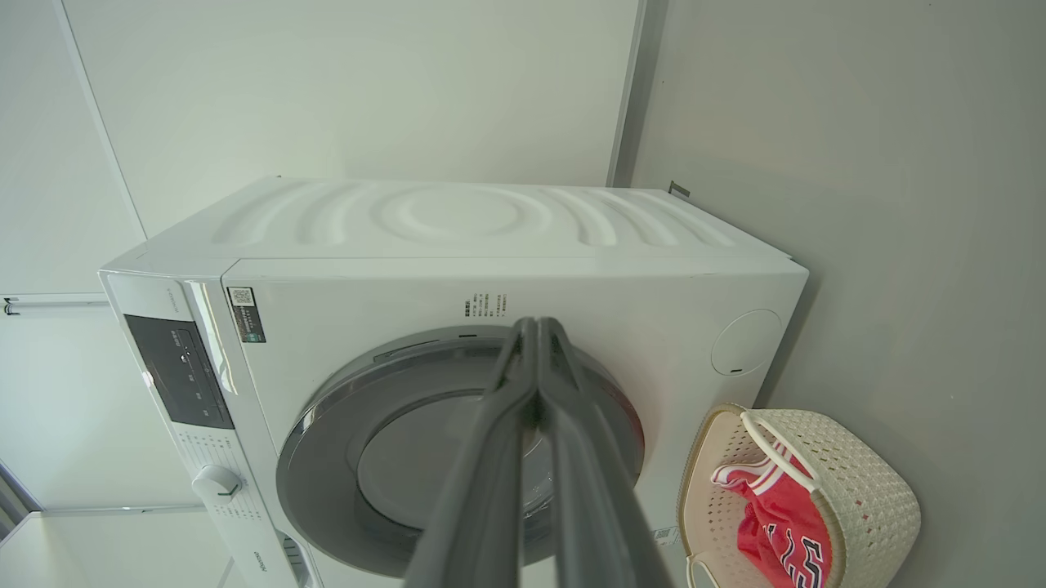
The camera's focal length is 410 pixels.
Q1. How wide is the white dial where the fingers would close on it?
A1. 5.1 cm or so.

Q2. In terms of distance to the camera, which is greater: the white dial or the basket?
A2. I think the white dial.

